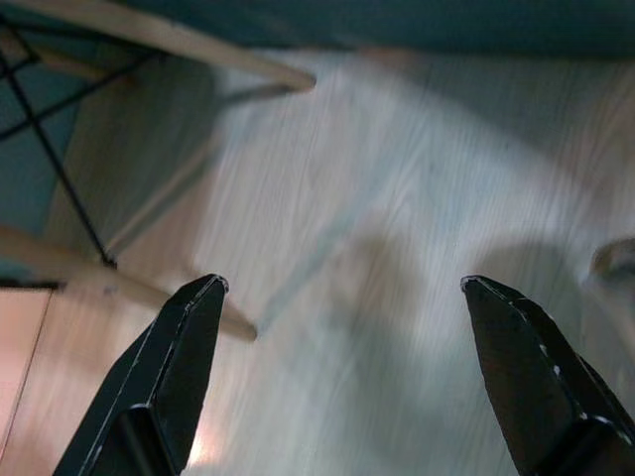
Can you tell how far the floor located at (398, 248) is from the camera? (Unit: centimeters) around 47.5 centimeters
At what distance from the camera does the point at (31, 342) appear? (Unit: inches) around 30.5 inches
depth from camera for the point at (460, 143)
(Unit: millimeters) around 461 millimeters
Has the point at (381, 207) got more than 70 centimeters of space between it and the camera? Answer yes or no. no
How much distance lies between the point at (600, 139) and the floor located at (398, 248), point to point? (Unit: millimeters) around 231 millimeters
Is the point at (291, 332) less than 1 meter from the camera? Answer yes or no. yes
